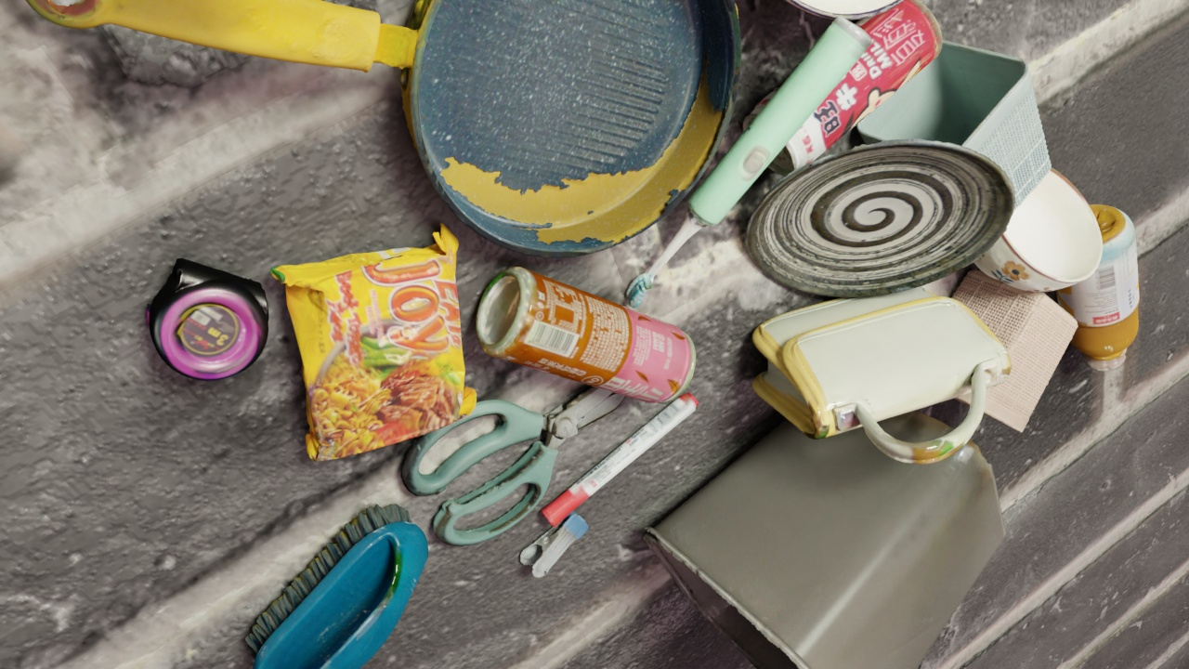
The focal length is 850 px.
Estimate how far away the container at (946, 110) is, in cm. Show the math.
Endpoints: (884, 102), (1050, 170)
Physical span ≈ 13.2 cm
Apparent span = √((1050 − 884)² + (170 − 102)²) = 179 px
Depth = focal length × physical span / apparent span = 850 × 13.2 / 179 = 62.7 cm
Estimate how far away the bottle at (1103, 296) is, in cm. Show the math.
Endpoints: (1098, 204), (1098, 369)
Physical span ≈ 15.9 cm
Apparent span = 369 − 204 = 165 px
Depth = focal length × physical span / apparent span = 850 × 15.9 / 165 = 81.9 cm
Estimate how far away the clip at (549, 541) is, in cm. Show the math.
Endpoints: (528, 567), (583, 517)
Physical span ≈ 5.6 cm
Apparent span = √((583 − 528)² + (567 − 517)²) = 74 px
Depth = focal length × physical span / apparent span = 850 × 5.6 / 74 = 64.3 cm
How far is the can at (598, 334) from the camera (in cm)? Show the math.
Endpoints: (478, 301), (692, 373)
Physical span ≈ 14.8 cm
Apparent span = √((692 − 478)² + (373 − 301)²) = 226 px
Depth = focal length × physical span / apparent span = 850 × 14.8 / 226 = 55.7 cm
